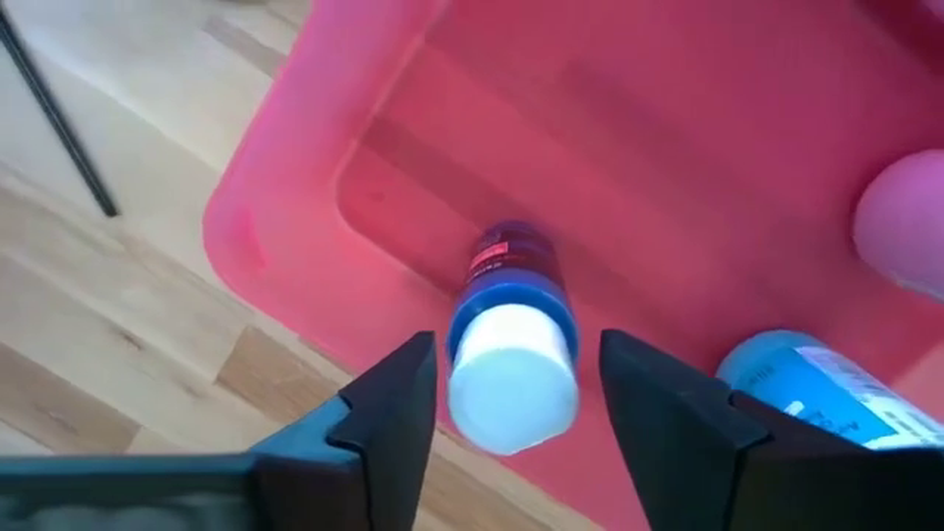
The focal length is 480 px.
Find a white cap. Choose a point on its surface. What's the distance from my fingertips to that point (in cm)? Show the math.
Where the fingertips would meet: pixel (528, 347), depth: about 10.9 cm
White cap: pixel (509, 332), depth: about 9.7 cm
Ahead = object depth - fingertip depth = 9.7 - 10.9 = -1.2 cm
Right of the fingertips: about -0.5 cm
Down from the fingertips: about -0.5 cm
Distance = sqrt(ahead^2 + right^2 + down^2) = sqrt((-1.2)^2 + (-0.5)^2 + (-0.5)^2) = 1.4 cm
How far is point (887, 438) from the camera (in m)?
0.129
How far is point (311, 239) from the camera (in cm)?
19.8
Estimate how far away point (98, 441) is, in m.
0.235
